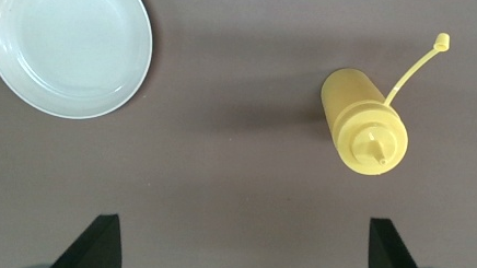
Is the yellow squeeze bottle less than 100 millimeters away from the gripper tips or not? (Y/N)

N.

